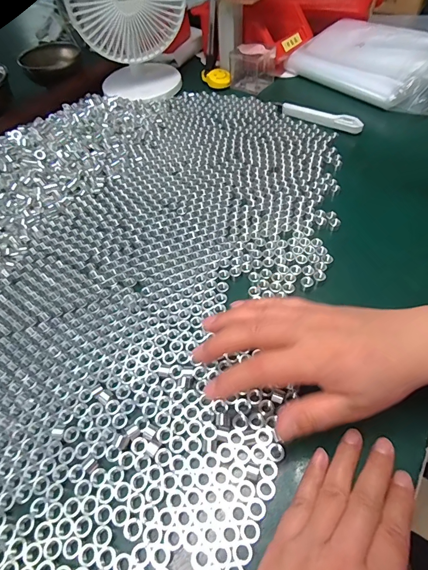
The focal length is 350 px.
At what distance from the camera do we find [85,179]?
17.84 inches

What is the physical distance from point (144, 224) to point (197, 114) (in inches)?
9.83

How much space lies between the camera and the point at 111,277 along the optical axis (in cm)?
36.1

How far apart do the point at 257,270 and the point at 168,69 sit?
47.6 cm

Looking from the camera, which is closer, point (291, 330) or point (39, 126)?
point (291, 330)

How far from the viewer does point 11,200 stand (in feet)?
1.37

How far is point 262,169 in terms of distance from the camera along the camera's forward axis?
44.9 cm

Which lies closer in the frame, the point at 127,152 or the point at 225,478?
the point at 225,478

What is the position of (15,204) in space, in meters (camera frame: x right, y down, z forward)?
(-0.236, -0.097, 0.417)

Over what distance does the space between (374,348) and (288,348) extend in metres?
0.05

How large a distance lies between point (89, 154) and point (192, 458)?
415mm

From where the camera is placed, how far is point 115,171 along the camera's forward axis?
1.524 feet

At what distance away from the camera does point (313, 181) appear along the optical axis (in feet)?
1.40

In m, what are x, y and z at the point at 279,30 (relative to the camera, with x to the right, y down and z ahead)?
(0.120, -0.465, 0.639)

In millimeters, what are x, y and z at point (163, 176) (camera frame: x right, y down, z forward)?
(-67, -142, 457)

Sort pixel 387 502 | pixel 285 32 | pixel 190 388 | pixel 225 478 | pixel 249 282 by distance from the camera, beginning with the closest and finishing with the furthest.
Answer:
1. pixel 387 502
2. pixel 225 478
3. pixel 190 388
4. pixel 249 282
5. pixel 285 32

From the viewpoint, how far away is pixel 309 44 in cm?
61.1

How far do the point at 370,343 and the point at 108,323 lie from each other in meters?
0.23

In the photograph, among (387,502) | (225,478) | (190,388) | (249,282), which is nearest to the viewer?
(387,502)

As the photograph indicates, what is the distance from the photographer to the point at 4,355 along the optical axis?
0.32 meters

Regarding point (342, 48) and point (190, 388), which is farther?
point (342, 48)

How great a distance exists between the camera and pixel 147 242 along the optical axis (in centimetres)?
38.7

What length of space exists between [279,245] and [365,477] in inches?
8.71
